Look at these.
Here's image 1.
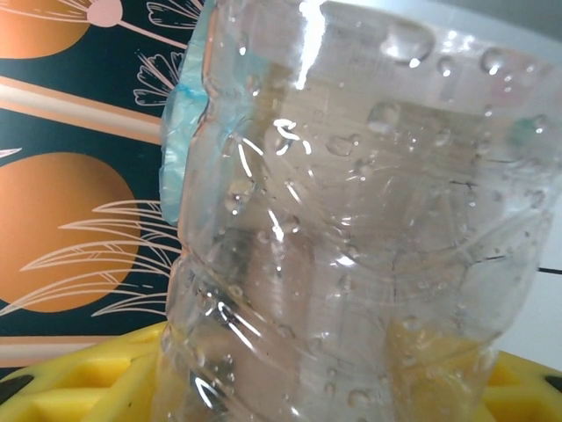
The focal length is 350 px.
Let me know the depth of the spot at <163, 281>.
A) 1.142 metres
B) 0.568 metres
B
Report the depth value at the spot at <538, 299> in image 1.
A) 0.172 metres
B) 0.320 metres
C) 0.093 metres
B
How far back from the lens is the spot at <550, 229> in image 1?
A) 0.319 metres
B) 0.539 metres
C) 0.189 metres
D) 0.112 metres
A
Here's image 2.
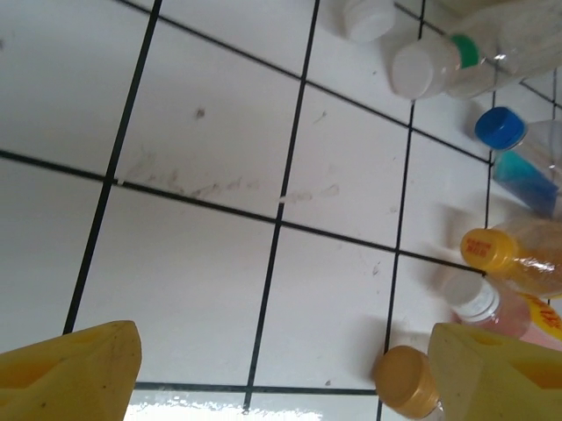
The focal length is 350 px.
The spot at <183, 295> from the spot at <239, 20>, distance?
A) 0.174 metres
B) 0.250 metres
A
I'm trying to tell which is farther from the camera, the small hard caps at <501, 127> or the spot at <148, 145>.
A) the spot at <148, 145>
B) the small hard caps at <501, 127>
B
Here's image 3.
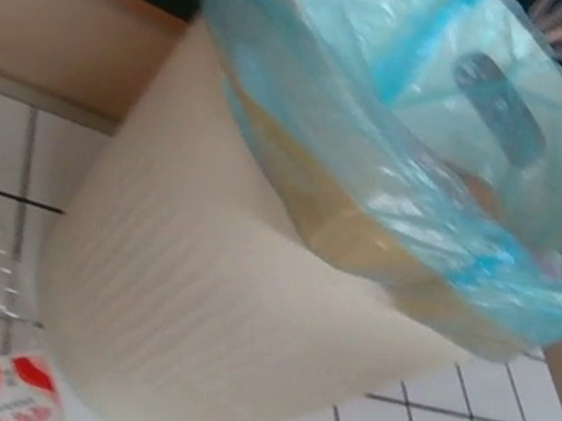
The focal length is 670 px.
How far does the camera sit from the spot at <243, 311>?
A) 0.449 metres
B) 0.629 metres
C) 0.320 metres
C
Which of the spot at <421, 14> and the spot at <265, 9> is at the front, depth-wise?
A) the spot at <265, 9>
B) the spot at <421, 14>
A
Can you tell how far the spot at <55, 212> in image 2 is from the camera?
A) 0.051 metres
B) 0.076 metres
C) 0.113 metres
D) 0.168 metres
D
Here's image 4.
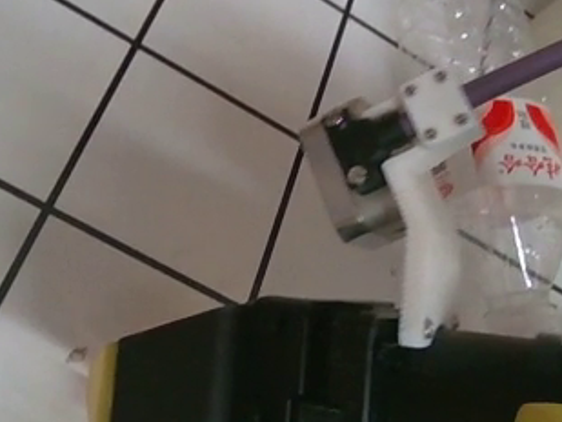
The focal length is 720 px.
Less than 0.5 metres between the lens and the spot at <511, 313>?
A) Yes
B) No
A
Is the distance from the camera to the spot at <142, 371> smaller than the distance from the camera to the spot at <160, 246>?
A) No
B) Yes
B
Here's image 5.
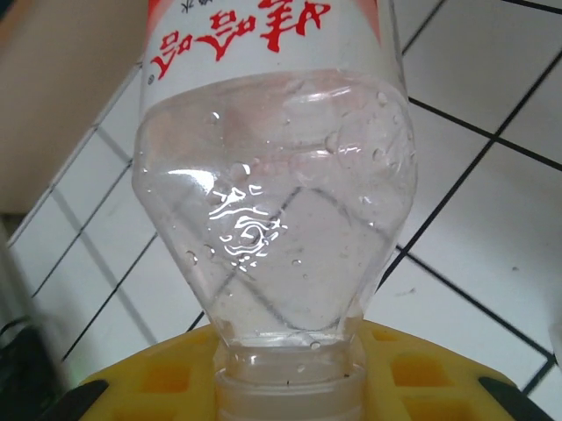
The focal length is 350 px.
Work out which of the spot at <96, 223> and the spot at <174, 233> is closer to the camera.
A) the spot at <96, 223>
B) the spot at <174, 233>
B
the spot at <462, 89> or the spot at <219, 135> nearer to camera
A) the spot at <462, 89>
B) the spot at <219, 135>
B
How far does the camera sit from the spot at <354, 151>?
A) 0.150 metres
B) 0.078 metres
B
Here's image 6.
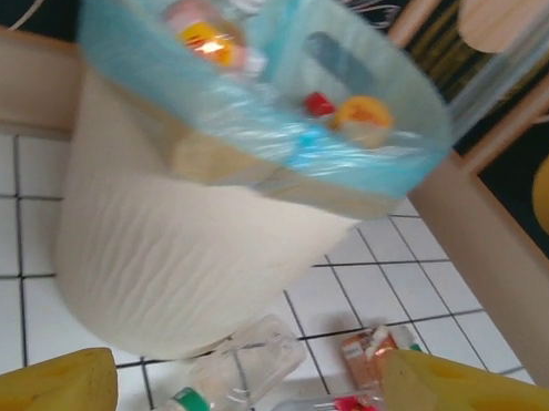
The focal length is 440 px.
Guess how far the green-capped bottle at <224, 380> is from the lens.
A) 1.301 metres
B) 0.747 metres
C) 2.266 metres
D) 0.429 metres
D
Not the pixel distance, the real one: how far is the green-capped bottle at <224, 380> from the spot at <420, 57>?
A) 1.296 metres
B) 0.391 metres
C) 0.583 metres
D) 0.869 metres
C
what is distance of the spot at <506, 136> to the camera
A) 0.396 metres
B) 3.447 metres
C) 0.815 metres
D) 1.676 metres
C
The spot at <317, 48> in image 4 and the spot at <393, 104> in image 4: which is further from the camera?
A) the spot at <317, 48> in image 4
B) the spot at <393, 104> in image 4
A
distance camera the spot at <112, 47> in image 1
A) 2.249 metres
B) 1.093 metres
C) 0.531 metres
C
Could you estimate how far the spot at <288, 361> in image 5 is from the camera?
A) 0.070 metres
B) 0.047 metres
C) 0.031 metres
A
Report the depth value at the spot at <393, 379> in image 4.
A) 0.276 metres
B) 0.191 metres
B
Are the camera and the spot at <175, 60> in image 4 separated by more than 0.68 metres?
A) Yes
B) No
B
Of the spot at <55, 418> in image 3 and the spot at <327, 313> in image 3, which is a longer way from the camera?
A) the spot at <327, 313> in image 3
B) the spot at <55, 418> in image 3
B
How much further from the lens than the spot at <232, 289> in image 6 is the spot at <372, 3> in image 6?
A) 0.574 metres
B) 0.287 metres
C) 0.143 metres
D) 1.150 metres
B
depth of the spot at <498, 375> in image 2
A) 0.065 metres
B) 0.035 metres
A
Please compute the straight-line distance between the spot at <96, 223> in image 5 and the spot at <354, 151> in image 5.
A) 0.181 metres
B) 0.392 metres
B
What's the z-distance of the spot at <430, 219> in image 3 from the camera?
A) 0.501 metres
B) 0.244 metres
B
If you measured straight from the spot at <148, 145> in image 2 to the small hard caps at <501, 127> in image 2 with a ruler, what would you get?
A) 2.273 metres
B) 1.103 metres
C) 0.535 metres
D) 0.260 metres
D
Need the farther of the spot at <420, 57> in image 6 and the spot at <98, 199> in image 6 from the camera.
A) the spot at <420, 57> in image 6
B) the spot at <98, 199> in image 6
A
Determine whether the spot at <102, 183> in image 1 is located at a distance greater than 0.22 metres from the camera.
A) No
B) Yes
B
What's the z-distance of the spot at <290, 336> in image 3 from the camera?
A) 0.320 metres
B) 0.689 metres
A
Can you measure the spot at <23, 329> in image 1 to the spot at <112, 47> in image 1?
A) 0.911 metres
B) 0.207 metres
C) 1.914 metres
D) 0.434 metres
D
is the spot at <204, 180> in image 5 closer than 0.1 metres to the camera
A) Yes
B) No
A
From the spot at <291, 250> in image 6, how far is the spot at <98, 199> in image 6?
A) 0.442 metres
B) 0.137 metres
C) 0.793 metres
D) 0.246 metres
B
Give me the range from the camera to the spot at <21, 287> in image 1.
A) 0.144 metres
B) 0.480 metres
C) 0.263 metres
B
